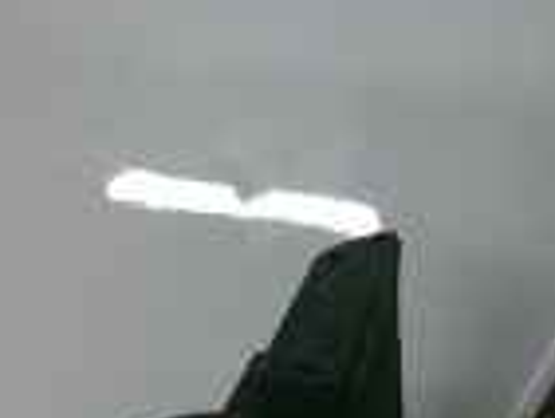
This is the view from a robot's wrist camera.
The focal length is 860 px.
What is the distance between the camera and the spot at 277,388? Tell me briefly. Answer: Estimated at 7.1 centimeters.
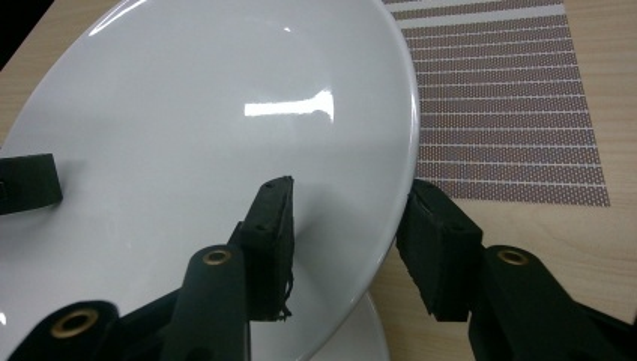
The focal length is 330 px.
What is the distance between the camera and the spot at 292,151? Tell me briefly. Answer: Estimated at 12.7 centimeters.
